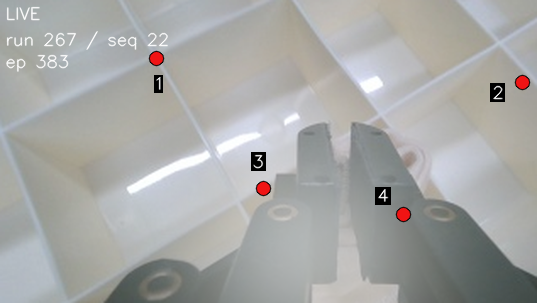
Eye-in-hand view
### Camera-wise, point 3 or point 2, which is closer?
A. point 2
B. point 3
B. point 3

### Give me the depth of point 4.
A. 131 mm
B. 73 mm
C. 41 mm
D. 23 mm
B. 73 mm

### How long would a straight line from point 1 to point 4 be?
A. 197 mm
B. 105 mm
B. 105 mm

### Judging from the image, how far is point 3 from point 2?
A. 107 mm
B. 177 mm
A. 107 mm

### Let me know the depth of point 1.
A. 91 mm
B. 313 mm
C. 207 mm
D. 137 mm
D. 137 mm

